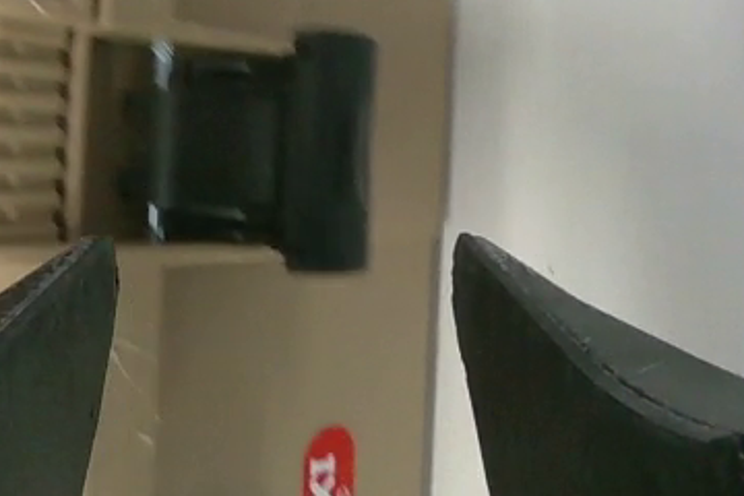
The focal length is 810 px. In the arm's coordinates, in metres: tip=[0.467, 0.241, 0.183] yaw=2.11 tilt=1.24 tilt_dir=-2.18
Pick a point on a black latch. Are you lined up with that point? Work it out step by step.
Black latch: pixel (249, 149)
Going straight down, the gripper lands at: (682, 261)
Gap right in the picture: about -0.054 m
Gap up in the picture: about 0.030 m
Picture right, in the arm's axes = (cos(yaw), sin(yaw)) = (cos(2.11), sin(2.11)) = (-0.513, 0.858)
Picture up, in the arm's axes = (-sin(yaw), cos(yaw)) = (-0.858, -0.513)
Move = gap right * picture right + gap up * picture up = -0.054 * (-0.513, 0.858) + 0.030 * (-0.858, -0.513) = (0.002, -0.062) m
New position = tip + move = (0.467, 0.241) + (0.002, -0.062) = (0.469, 0.179) m
Length of the move = sqrt(0.002^2 + (-0.062)^2) = 0.062 m
Lined up (within 0.02 m)? 0.062 >= 0.02, so no
